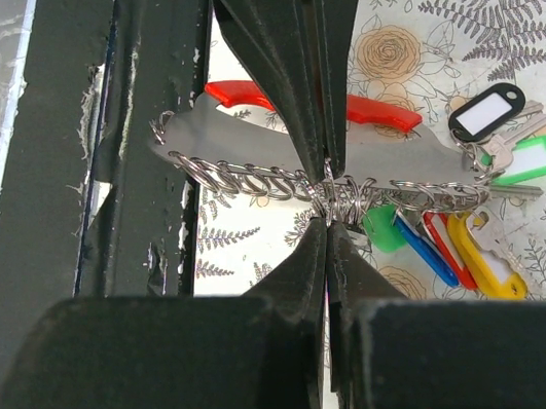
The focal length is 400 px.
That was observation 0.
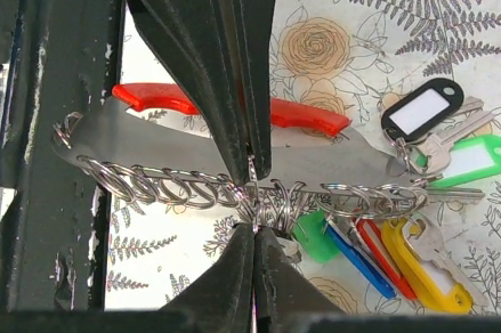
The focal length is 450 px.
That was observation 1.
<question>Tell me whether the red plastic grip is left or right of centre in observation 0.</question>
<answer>Right.</answer>
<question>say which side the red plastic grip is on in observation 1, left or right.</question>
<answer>Left.</answer>
